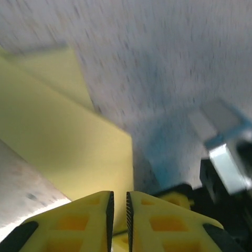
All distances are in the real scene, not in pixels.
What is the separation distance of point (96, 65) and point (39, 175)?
8.0 cm

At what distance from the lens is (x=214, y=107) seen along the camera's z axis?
12.0 cm

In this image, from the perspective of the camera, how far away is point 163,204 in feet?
0.25

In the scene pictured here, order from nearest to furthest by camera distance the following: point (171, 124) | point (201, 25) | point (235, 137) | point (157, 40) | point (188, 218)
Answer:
point (188, 218), point (235, 137), point (157, 40), point (171, 124), point (201, 25)

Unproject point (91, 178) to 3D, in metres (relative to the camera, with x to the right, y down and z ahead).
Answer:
(-0.024, 0.036, 0.140)

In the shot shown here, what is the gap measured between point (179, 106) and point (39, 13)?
0.15m

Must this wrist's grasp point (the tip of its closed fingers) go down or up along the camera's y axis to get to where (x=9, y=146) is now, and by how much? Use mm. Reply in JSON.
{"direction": "up", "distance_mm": 23}

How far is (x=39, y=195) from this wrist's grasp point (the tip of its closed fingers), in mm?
53

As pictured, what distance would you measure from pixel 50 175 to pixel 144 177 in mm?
87

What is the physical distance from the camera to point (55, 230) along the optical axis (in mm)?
60

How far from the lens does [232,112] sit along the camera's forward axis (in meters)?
0.11

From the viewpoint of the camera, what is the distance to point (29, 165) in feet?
0.36

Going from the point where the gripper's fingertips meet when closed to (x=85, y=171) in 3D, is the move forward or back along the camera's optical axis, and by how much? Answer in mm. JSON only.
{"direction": "forward", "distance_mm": 43}

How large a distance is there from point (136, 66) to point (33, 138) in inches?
3.88

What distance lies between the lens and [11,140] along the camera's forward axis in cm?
10.4

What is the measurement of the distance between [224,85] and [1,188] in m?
0.29

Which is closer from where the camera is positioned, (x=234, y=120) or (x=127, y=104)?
(x=234, y=120)

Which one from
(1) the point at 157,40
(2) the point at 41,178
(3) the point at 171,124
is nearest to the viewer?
(2) the point at 41,178

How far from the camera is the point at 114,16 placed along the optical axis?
14.8 centimetres

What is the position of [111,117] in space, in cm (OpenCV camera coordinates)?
(-1.0, -0.6, 15.1)

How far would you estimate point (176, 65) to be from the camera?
205mm

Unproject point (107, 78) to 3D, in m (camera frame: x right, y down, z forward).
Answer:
(-0.013, -0.034, 0.147)

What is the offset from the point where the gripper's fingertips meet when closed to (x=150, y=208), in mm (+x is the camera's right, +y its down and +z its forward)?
(11, -5, -20)

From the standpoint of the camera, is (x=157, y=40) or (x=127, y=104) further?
(x=157, y=40)

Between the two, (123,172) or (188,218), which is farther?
(123,172)

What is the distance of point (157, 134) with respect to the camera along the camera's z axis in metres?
0.19

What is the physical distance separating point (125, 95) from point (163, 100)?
4.8 cm
